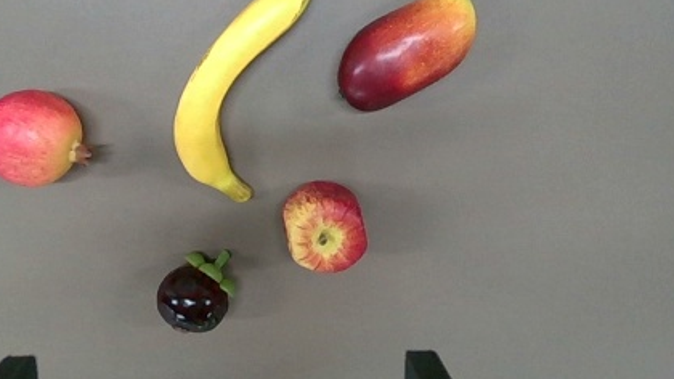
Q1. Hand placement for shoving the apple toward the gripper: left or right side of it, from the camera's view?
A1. right

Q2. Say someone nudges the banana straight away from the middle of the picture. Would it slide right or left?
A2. left

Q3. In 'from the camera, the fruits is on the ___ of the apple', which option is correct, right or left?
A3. left

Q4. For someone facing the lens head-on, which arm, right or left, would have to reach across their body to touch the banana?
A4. left

